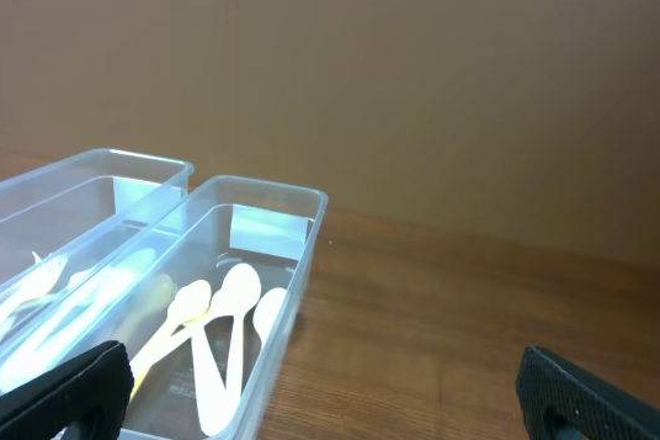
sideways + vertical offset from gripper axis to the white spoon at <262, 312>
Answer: It's 6 centimeters left and 16 centimeters down in the gripper's frame.
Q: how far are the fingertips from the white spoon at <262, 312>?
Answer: Distance is 29 centimeters.
